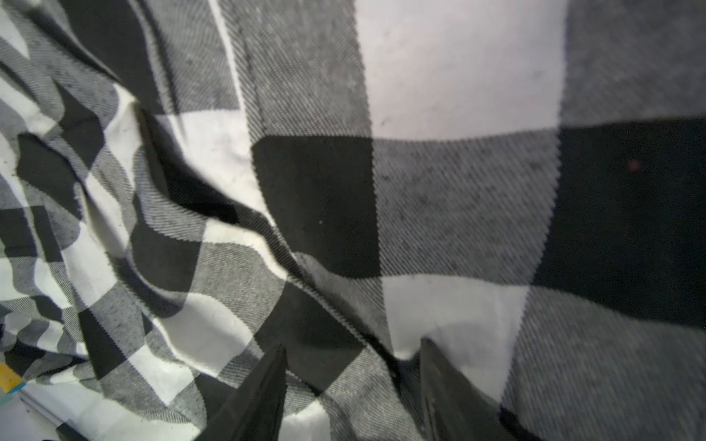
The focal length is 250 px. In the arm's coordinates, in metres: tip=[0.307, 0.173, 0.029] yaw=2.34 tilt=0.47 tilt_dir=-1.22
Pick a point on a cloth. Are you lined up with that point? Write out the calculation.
Cloth: pixel (266, 158)
Where the gripper would land: (360, 331)
Gap right in the picture ≈ -0.034 m
Gap up in the picture ≈ 0.067 m
Picture right, in the arm's axes = (cos(yaw), sin(yaw)) = (cos(2.34), sin(2.34)) = (-0.696, 0.718)
Picture up, in the arm's axes = (-sin(yaw), cos(yaw)) = (-0.718, -0.696)
Move = gap right × picture right + gap up × picture up = -0.034 × (-0.696, 0.718) + 0.067 × (-0.718, -0.696) = (-0.024, -0.071) m
Target = tip + move = (0.307, 0.173) + (-0.024, -0.071) = (0.283, 0.102) m
Length of the move = √((-0.024)² + (-0.071)²) = 0.075 m
Lined up (within 0.02 m)? 0.075 ≥ 0.02, so no
